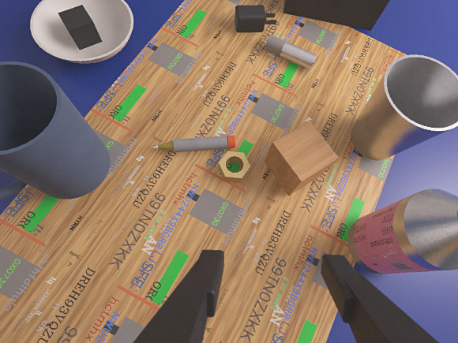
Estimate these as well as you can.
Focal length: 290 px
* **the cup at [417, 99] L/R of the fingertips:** Right.
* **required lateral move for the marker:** Left.
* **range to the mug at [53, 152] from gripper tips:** 22 centimeters.
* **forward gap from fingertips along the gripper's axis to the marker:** 23 centimeters.
